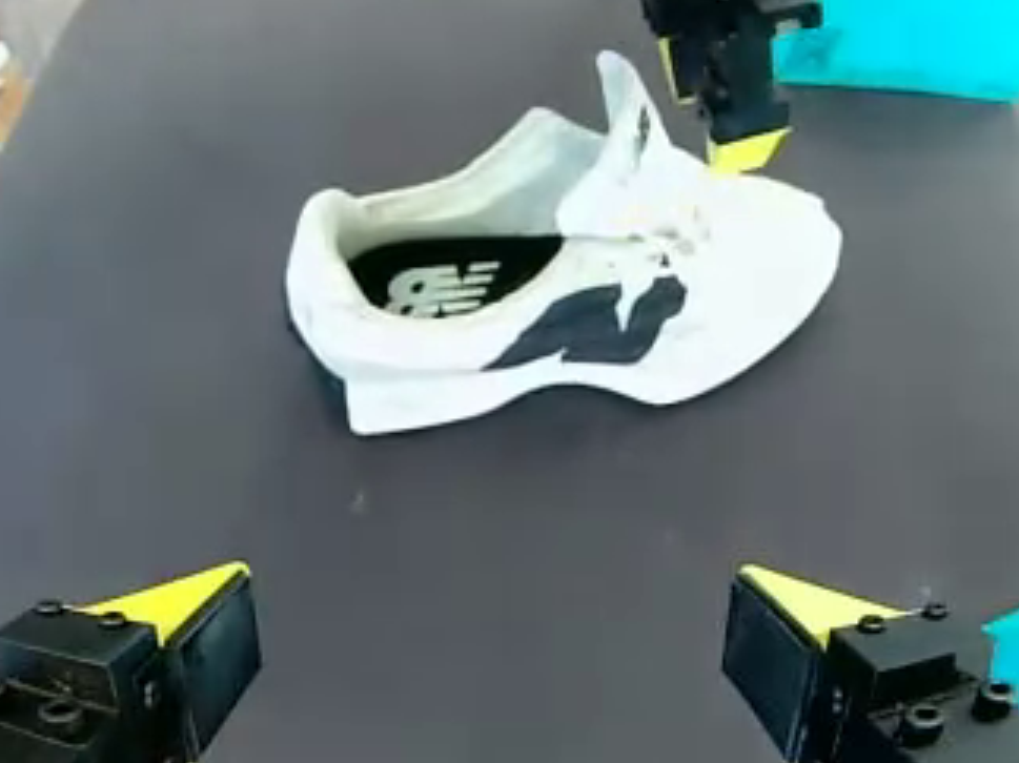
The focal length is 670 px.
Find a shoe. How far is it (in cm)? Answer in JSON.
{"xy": [563, 288], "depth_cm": 26.9}
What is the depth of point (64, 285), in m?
0.385
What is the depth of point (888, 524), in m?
0.300
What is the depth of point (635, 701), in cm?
26.8
